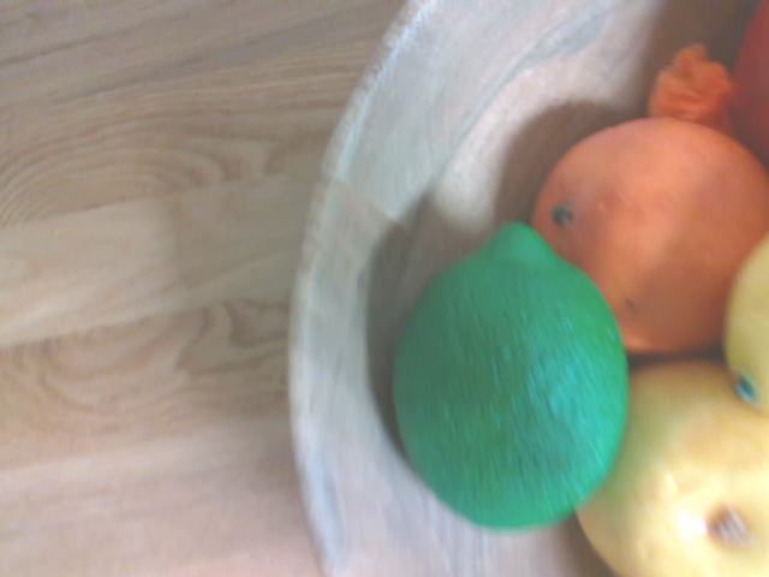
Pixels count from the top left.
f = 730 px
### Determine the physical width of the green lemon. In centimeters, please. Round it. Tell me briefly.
I'd estimate 7 centimetres.

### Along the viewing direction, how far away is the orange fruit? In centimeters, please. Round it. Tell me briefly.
21 centimetres, roughly.

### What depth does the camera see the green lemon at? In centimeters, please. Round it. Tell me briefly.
19 centimetres.

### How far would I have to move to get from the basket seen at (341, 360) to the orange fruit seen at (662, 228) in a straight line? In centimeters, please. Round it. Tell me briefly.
approx 10 centimetres

